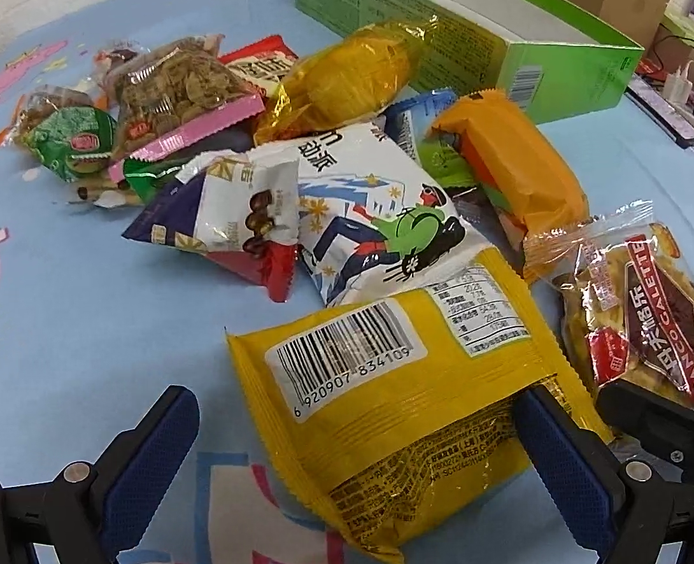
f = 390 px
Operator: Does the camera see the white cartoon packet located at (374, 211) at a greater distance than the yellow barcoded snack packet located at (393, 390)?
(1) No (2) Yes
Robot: 2
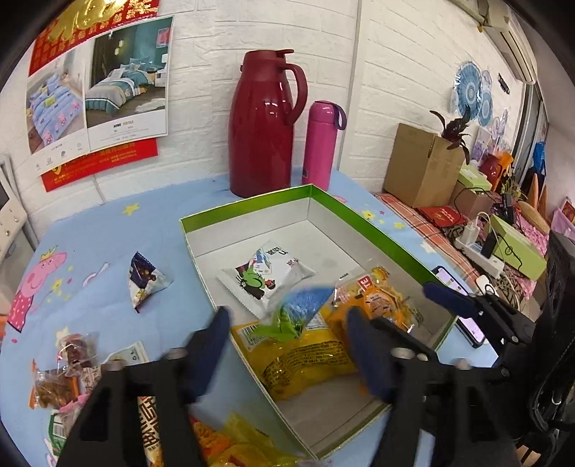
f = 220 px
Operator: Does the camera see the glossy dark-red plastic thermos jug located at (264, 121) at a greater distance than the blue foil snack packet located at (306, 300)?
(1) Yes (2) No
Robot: 1
